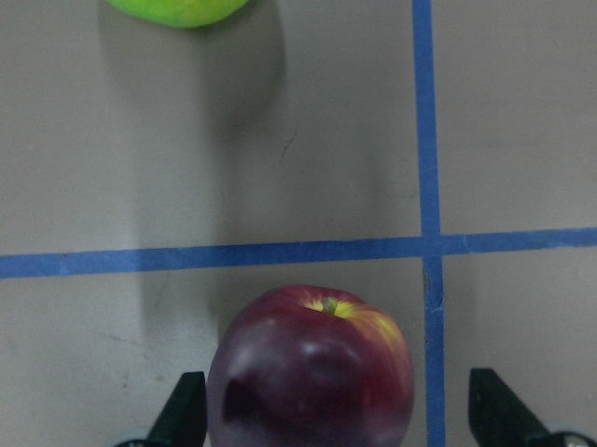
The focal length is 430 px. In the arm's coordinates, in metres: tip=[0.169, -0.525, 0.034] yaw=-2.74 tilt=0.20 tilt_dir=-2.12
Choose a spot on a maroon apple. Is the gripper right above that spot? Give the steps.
Maroon apple: at (312, 368)
Going straight down, the gripper lands at: (334, 380)
Offset right in the image ≈ -0.012 m
Offset up in the image ≈ 0.012 m
Image right, in the arm's axes = (cos(yaw), sin(yaw)) = (cos(-2.74), sin(-2.74)) = (-0.920, -0.391)
Image up, in the arm's axes = (-sin(yaw), cos(yaw)) = (0.391, -0.920)
Move = offset right × image right + offset up × image up = -0.012 × (-0.920, -0.391) + 0.012 × (0.391, -0.920) = (0.016, -0.006) m
Goal = tip + move = (0.169, -0.525) + (0.016, -0.006) = (0.185, -0.531) m
Distance to move = √(0.016² + (-0.006)²) = 0.017 m
Lined up (within 0.02 m)? 0.017 < 0.02, so yes
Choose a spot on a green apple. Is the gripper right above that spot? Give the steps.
Green apple: at (173, 16)
Going straight down, the gripper lands at: (334, 380)
Offset right in the image ≈ -0.055 m
Offset up in the image ≈ 0.135 m
Image right, in the arm's axes = (cos(yaw), sin(yaw)) = (cos(-2.74), sin(-2.74)) = (-0.920, -0.391)
Image up, in the arm's axes = (-sin(yaw), cos(yaw)) = (0.391, -0.920)
Move = offset right × image right + offset up × image up = -0.055 × (-0.920, -0.391) + 0.135 × (0.391, -0.920) = (0.103, -0.103) m
Goal = tip + move = (0.169, -0.525) + (0.103, -0.103) = (0.272, -0.628) m
Distance to move = √(0.103² + (-0.103)²) = 0.146 m
Lined up (within 0.02 m)? 0.146 ≥ 0.02, so no
